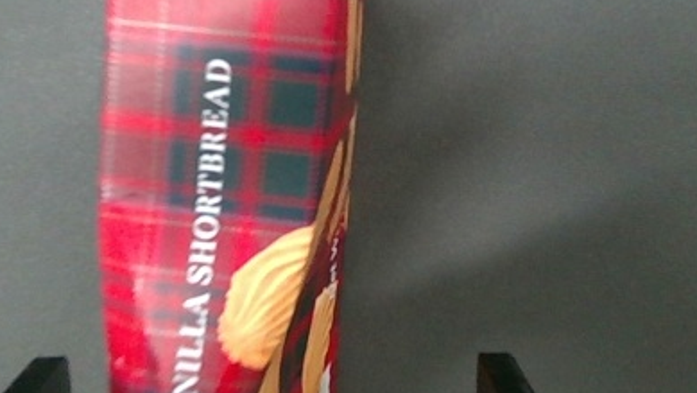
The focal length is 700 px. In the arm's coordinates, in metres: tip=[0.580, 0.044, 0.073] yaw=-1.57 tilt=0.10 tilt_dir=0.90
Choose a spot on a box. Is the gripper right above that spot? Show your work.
Box: at (223, 218)
Where the gripper would land: (268, 359)
Error right in the picture ≈ -0.001 m
Error up in the picture ≈ 0.044 m
Picture right, in the arm's axes = (cos(yaw), sin(yaw)) = (cos(-1.57), sin(-1.57)) = (0.001, -1.000)
Picture up, in the arm's axes = (-sin(yaw), cos(yaw)) = (1.000, 0.001)
Move = error right · picture right + error up · picture up = -0.001 · (0.001, -1.000) + 0.044 · (1.000, 0.001) = (0.044, 0.001) m
New position = tip + move = (0.580, 0.044) + (0.044, 0.001) = (0.624, 0.045) m
Length of the move = √(0.044² + 0.001²) = 0.044 m
Lined up (within 0.02 m)? 0.044 ≥ 0.02, so no
